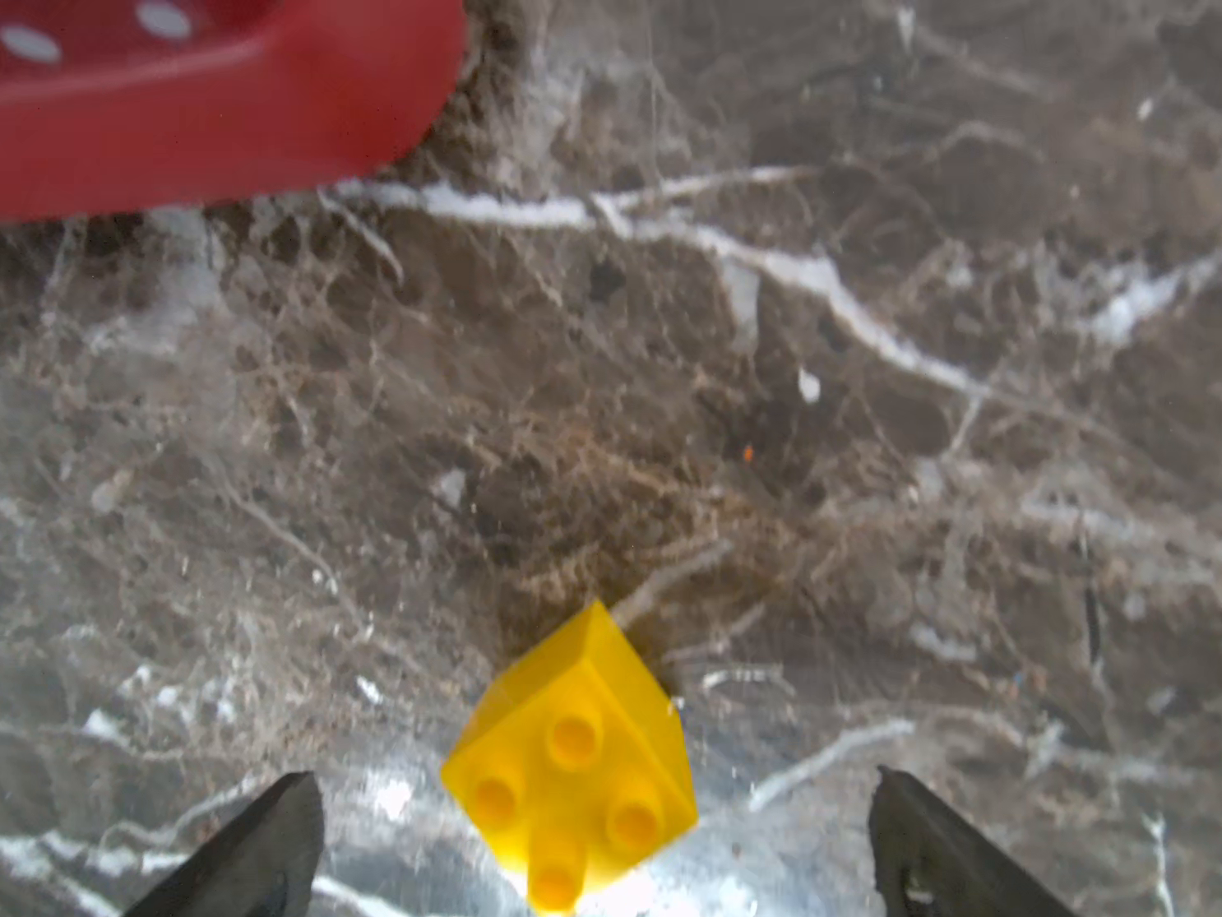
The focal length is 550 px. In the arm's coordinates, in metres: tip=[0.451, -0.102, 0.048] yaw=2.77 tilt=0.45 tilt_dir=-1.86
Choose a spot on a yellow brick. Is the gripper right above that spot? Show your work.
Yellow brick: pixel (564, 772)
Where the gripper would land: (593, 807)
Error right in the image ≈ -0.004 m
Error up in the image ≈ 0.008 m
Image right, in the arm's axes = (cos(yaw), sin(yaw)) = (cos(2.77), sin(2.77)) = (-0.932, 0.363)
Image up, in the arm's axes = (-sin(yaw), cos(yaw)) = (-0.363, -0.932)
Move = error right · image right + error up · image up = -0.004 · (-0.932, 0.363) + 0.008 · (-0.363, -0.932) = (0.001, -0.009) m
Goal = tip + move = (0.451, -0.102) + (0.001, -0.009) = (0.452, -0.111) m
Distance to move = √(0.001² + (-0.009)²) = 0.009 m
Lined up (within 0.02 m)? 0.009 < 0.02, so yes
